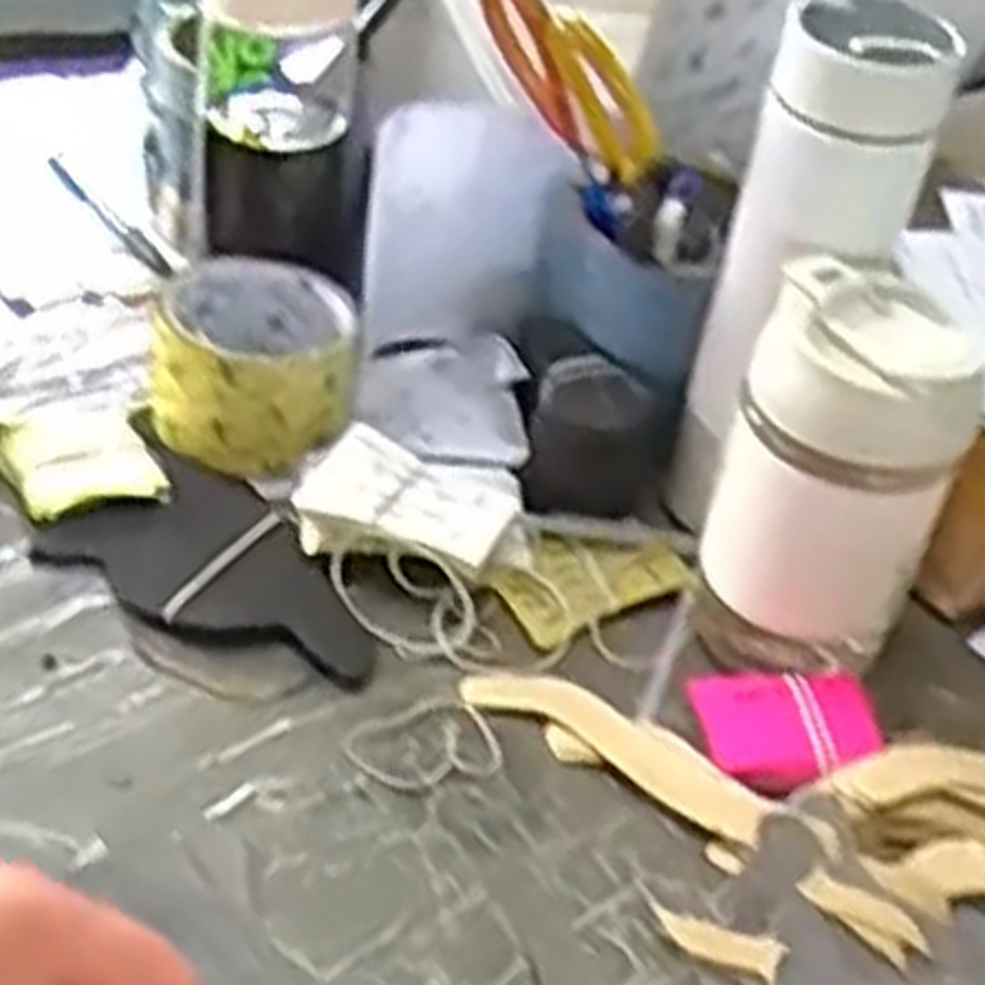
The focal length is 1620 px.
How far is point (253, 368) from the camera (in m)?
0.69
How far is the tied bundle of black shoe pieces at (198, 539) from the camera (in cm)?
66.1
